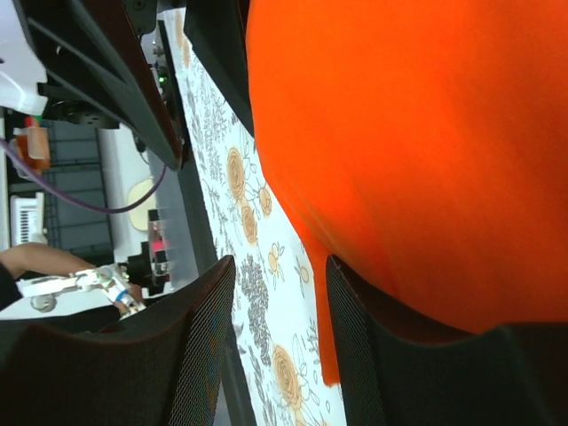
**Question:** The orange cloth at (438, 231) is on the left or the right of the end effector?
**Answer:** right

